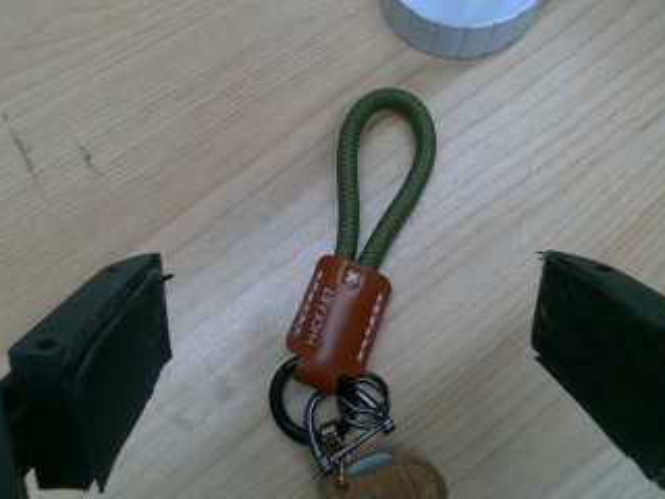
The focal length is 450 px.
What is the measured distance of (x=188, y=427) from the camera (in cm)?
14.1

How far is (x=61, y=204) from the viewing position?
0.523 ft

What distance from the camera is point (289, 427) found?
0.449 ft

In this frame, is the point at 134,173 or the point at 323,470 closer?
the point at 323,470

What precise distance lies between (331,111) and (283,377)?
0.313ft

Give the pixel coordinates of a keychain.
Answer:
(339, 317)

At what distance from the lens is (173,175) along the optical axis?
0.529 ft

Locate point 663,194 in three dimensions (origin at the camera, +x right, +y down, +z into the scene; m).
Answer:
(0.109, -0.018, 0.156)

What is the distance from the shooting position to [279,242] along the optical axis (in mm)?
155

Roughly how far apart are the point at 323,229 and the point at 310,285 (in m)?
0.022

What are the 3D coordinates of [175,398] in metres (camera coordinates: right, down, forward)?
(-0.051, 0.048, 0.143)

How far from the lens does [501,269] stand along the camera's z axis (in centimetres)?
15.1

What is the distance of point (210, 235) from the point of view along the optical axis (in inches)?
6.13

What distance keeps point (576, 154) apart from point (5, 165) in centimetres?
20.9

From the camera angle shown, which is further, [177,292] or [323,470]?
[177,292]

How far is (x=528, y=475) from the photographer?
0.136 m

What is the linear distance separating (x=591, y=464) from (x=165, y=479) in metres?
0.128
